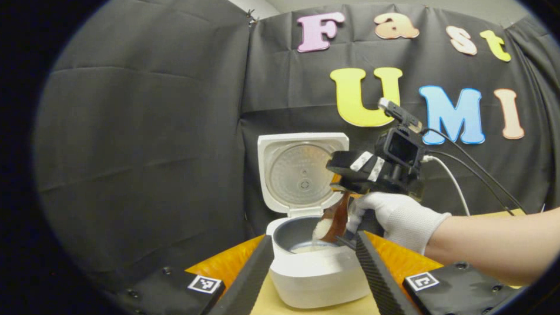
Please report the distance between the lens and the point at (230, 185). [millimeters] 1010 mm.
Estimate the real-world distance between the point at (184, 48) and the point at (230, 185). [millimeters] 848 mm.
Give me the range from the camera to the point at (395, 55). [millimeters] 708 mm.
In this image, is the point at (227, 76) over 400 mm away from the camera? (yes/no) Yes.
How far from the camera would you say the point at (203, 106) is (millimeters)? 840 mm.
